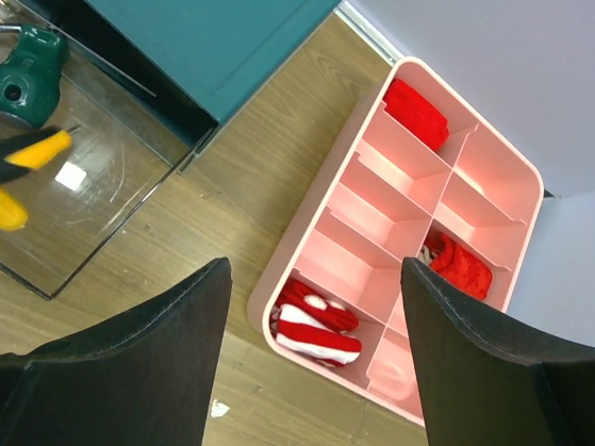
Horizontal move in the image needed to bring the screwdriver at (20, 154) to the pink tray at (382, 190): right.
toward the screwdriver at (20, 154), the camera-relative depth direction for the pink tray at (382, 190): closer
